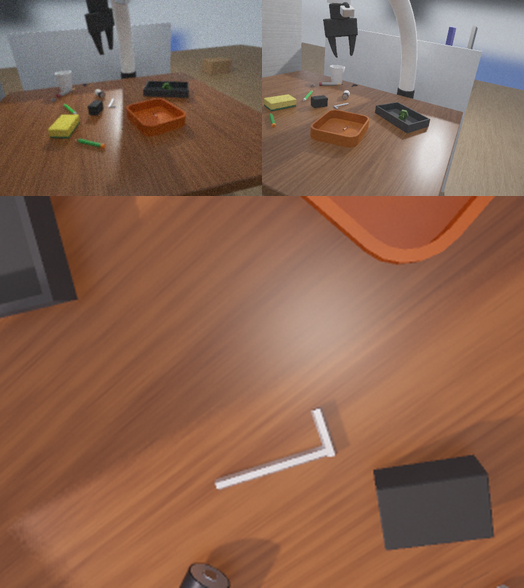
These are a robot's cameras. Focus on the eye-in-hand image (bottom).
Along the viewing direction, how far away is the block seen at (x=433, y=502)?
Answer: It's about 304 mm away.
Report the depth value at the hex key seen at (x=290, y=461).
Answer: Approximately 339 mm.
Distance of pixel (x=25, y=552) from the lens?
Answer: I'd estimate 374 mm.
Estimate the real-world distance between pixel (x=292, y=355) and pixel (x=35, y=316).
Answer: roughly 141 mm
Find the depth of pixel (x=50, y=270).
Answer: About 319 mm from the camera.
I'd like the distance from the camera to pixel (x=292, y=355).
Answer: I'd say 336 mm.
